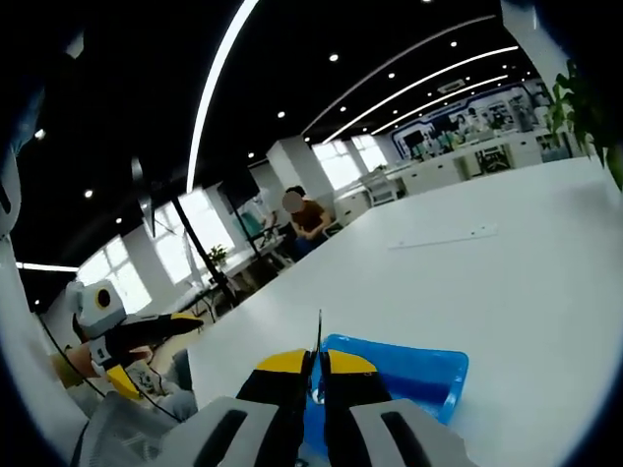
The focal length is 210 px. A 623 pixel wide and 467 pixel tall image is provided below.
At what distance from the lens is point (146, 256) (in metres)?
3.295

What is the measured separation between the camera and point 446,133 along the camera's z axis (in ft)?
12.905

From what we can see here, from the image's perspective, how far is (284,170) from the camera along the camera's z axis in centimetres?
419.6

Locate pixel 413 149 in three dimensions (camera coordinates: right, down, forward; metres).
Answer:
(2.613, -2.214, 4.600)

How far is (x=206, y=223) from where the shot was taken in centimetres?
414.9

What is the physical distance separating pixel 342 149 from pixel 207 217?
3.910m

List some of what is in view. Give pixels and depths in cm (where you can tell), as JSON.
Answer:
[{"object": "tweezers", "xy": [320, 337]}, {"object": "container", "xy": [420, 377], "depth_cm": 14.0}]

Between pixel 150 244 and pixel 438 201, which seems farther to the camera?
pixel 150 244

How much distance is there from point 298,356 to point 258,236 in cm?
189.6

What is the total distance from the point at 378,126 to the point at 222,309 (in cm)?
573.2

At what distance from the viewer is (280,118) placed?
3.434 meters

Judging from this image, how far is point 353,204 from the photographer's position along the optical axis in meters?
3.357

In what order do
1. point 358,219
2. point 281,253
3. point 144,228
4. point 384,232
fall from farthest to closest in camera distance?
point 144,228 > point 281,253 > point 358,219 > point 384,232

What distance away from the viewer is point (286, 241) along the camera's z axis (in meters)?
2.447

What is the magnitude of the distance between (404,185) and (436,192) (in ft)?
6.856

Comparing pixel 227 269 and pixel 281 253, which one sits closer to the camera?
pixel 227 269

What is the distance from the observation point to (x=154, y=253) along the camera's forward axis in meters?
3.408

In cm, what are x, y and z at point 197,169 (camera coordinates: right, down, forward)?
(-228.4, -132.5, 359.1)
